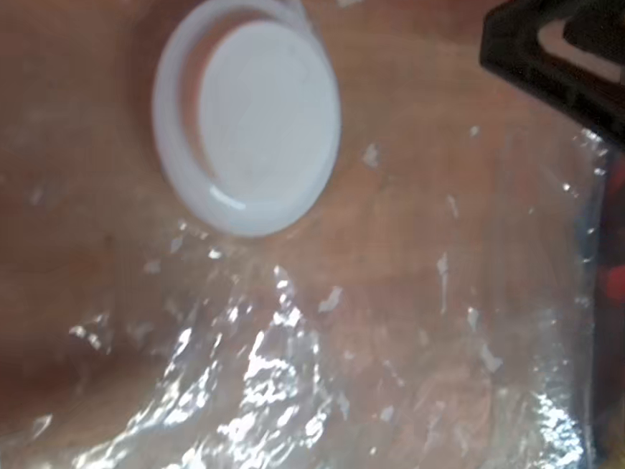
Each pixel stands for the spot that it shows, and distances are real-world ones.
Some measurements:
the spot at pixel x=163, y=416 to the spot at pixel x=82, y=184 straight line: 0.062 m
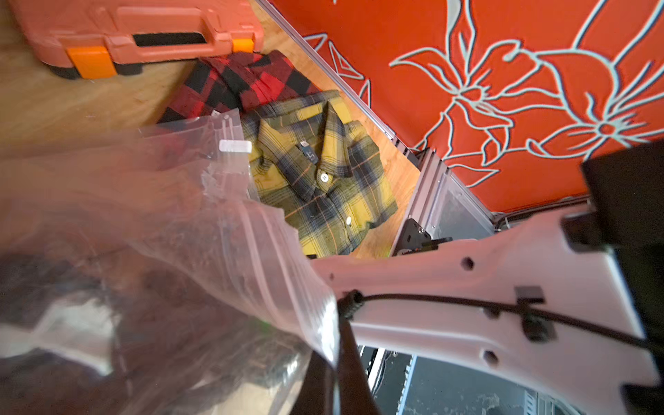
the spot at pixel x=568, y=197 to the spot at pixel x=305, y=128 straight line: 0.613 m
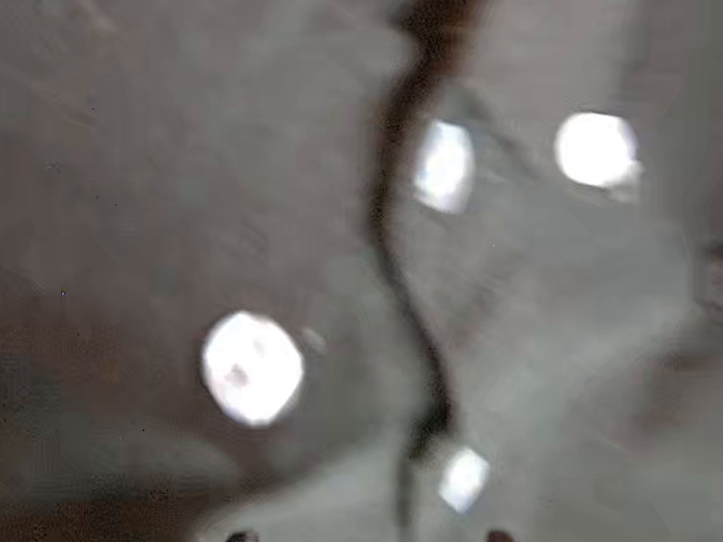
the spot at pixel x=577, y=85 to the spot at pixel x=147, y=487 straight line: 0.114 m
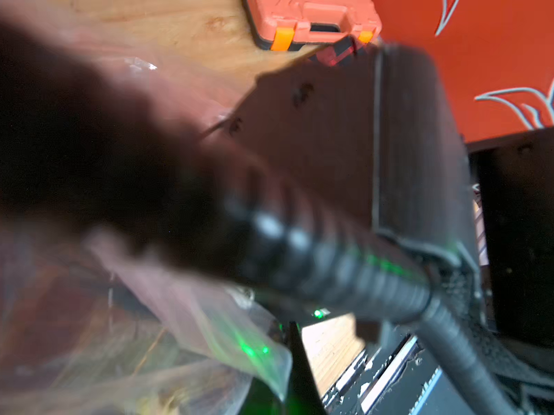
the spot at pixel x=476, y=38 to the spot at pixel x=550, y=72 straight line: 0.143 m
